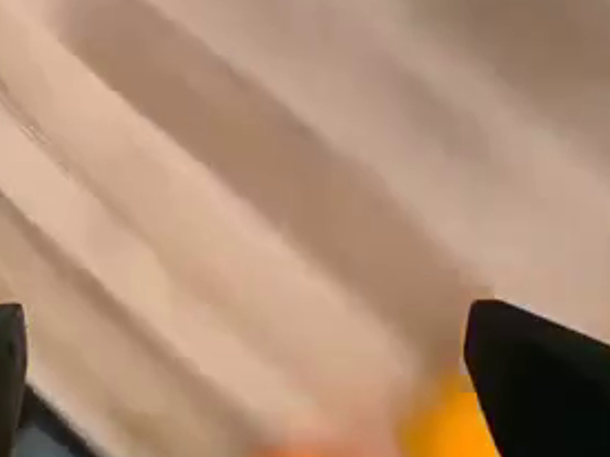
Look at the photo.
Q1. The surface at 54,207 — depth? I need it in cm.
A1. 33.4 cm

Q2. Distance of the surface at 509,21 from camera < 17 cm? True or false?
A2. False

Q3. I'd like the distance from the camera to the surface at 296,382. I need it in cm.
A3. 32.5 cm

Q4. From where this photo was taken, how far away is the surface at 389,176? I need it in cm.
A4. 27.3 cm

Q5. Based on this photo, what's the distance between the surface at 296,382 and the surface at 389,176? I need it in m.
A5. 0.108 m

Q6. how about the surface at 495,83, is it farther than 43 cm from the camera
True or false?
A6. False

